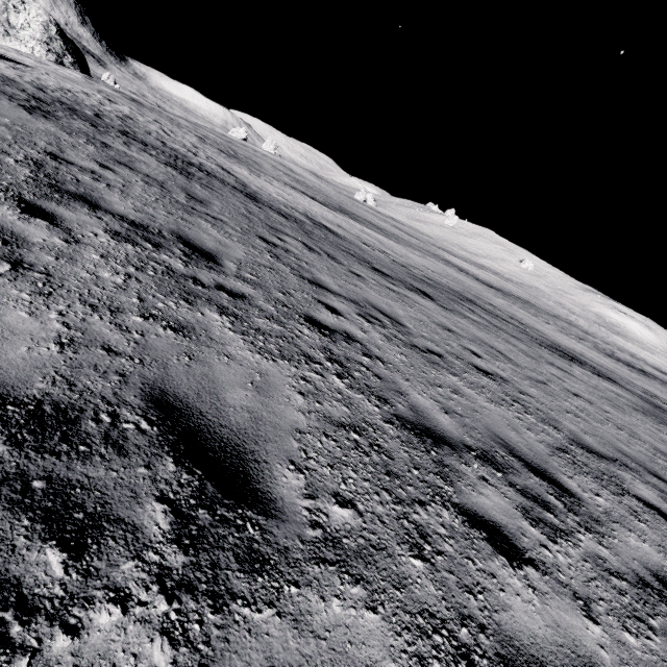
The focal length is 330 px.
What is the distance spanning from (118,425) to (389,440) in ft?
7.45

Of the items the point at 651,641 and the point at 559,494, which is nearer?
the point at 651,641

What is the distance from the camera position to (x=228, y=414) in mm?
2514

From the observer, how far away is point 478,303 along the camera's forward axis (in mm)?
17516

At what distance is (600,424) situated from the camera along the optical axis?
768cm

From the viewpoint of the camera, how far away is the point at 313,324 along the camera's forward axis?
493cm

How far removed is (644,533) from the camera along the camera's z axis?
13.4ft

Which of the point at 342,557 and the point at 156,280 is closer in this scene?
the point at 342,557

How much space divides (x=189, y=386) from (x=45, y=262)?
1.95 metres

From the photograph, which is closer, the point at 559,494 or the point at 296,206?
the point at 559,494

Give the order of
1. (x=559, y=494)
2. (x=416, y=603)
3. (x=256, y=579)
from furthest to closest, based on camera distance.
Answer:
(x=559, y=494) → (x=416, y=603) → (x=256, y=579)

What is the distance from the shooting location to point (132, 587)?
4.54ft

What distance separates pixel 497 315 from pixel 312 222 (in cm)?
1031

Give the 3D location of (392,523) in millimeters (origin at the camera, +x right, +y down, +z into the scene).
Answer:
(416, 1342, 2354)

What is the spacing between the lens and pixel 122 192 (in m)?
6.12

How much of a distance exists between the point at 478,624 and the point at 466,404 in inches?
131

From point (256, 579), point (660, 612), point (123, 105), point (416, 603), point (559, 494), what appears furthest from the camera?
point (123, 105)

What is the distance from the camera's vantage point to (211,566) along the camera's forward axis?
159cm

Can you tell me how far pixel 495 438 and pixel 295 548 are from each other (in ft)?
11.7

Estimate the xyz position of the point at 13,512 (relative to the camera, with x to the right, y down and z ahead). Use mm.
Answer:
(-1355, 756, 1410)

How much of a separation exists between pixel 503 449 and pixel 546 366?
8147 mm

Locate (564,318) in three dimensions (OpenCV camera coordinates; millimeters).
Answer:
(32879, -2152, 47500)

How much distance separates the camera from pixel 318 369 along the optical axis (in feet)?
12.5
